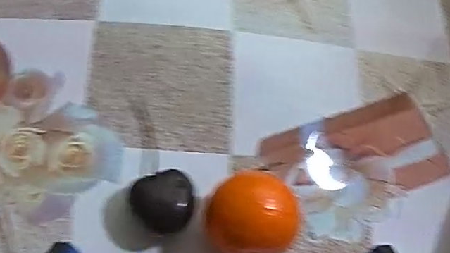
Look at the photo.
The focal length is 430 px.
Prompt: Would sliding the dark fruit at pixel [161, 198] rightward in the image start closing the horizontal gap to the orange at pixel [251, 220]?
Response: yes

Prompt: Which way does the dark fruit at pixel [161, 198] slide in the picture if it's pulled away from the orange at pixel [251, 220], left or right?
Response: left

